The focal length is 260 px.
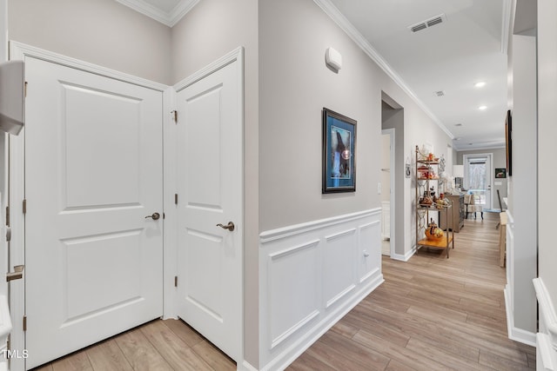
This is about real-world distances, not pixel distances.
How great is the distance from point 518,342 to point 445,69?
307cm

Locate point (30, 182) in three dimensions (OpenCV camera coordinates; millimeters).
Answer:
(-1548, -22, 1611)

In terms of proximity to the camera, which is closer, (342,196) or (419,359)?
(419,359)

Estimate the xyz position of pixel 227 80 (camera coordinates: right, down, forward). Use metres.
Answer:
(-0.34, -0.70, 1.72)

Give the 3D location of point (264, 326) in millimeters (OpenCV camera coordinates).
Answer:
(-88, 864, 1579)

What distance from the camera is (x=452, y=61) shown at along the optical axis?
123 inches

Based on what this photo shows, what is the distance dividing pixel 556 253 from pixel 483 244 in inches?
211

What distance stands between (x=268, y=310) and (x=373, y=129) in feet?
7.28

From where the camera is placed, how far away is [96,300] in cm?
187

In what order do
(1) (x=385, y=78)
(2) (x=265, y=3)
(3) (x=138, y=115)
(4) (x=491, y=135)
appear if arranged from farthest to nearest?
1. (4) (x=491, y=135)
2. (1) (x=385, y=78)
3. (3) (x=138, y=115)
4. (2) (x=265, y=3)

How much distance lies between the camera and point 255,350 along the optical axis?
1560mm

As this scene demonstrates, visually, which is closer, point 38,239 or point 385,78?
point 38,239

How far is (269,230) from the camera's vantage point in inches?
63.0

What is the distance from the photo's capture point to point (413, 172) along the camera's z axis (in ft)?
14.3

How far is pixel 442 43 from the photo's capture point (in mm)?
2736

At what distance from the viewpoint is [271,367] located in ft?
5.28

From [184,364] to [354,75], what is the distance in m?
2.77

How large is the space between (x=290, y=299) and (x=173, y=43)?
2.30 meters

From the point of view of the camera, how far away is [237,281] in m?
1.66

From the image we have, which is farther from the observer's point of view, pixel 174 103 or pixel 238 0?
pixel 174 103

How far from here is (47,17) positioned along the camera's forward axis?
164 centimetres

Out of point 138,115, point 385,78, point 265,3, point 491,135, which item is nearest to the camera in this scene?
point 265,3

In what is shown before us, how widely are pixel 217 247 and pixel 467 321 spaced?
224 centimetres
